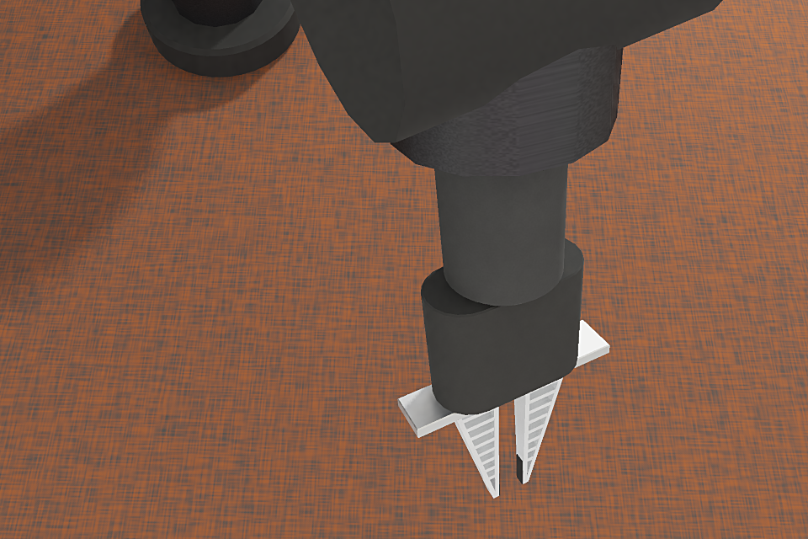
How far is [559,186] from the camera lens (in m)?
0.256

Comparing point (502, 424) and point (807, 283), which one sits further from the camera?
point (807, 283)

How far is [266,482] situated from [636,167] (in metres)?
0.395

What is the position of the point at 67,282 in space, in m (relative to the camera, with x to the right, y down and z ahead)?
(-0.262, 0.010, 0.548)

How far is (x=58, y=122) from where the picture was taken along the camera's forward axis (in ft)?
2.004

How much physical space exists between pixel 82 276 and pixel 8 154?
0.461 ft

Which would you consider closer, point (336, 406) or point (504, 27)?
point (504, 27)

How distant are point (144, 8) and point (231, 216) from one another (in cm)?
21.2

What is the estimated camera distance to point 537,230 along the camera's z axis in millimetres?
260

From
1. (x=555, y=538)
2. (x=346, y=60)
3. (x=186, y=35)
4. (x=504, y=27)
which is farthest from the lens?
(x=186, y=35)

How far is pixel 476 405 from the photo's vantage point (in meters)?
0.314

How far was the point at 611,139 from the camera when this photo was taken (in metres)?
0.614

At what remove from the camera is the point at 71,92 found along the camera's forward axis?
62.5cm

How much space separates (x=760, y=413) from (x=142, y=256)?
1.590ft

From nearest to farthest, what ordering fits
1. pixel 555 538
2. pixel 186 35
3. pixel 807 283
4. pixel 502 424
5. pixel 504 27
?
pixel 504 27 → pixel 555 538 → pixel 502 424 → pixel 807 283 → pixel 186 35

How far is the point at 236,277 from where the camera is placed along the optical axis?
55.3 centimetres

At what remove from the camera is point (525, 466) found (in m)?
0.385

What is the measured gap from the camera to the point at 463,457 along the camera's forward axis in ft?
1.632

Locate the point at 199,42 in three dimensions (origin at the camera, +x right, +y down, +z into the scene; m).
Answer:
(-0.177, -0.196, 0.606)

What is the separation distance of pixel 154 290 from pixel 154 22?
0.799ft

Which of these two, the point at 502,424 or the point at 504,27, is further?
the point at 502,424

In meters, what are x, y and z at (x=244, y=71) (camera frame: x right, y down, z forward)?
(-0.143, -0.177, 0.629)

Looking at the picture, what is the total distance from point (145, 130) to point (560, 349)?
1.455 ft
